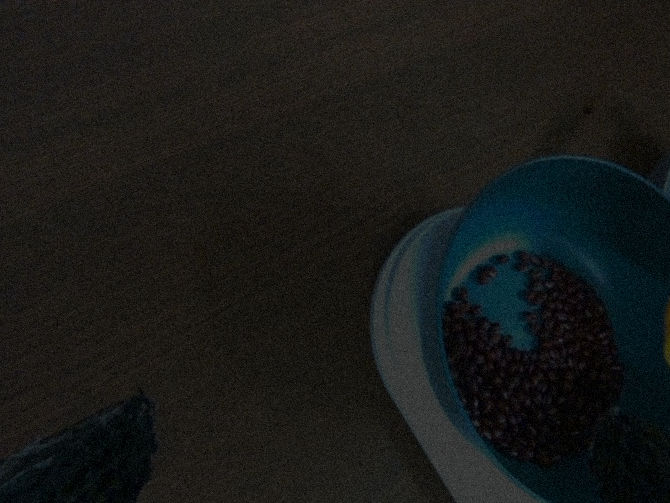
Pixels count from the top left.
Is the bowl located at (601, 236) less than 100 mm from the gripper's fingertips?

No

